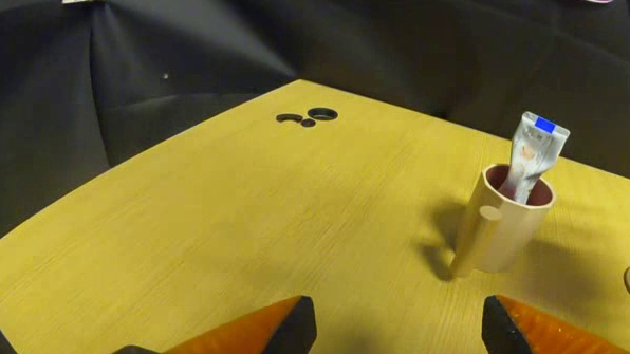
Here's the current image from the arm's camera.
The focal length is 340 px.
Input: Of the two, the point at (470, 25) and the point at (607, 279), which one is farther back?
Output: The point at (470, 25) is further.
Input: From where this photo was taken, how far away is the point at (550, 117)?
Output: Close to 18.2 inches.
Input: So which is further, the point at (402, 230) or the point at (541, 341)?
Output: That's the point at (402, 230).
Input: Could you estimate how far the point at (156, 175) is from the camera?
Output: Roughly 15.4 inches from the viewpoint.
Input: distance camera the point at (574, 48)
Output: It's roughly 14.2 inches from the lens.
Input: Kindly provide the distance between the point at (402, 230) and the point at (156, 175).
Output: Around 11.8 inches.
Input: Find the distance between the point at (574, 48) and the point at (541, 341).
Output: Looks like 19.8 inches.
